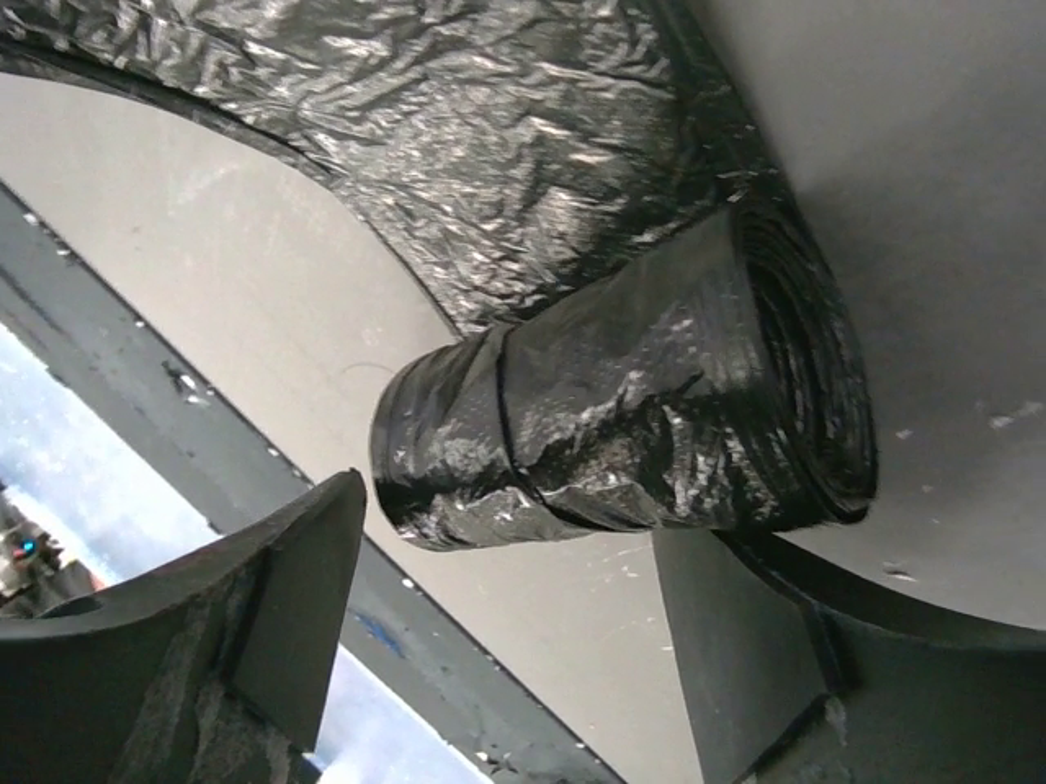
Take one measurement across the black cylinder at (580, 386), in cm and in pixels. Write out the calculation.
True span ≈ 9.1 cm
Endpoints: (378, 411), (858, 353)
Apparent span = √((858 − 378)² + (411 − 353)²) = 483 px
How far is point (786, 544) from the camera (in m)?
0.10
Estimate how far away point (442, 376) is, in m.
0.12
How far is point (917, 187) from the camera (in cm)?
8.8
